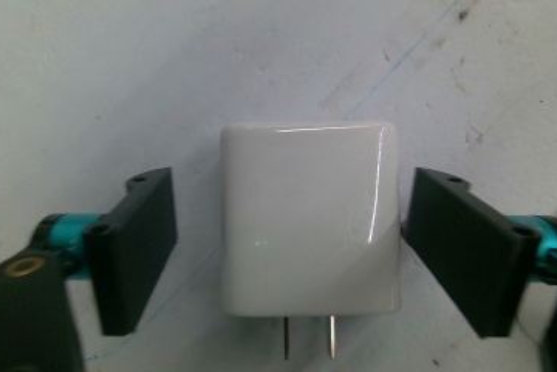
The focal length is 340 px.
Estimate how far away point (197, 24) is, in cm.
11.3
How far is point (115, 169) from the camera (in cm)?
11.0
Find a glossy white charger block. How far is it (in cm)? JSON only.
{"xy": [310, 182], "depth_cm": 8.8}
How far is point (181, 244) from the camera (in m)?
0.108
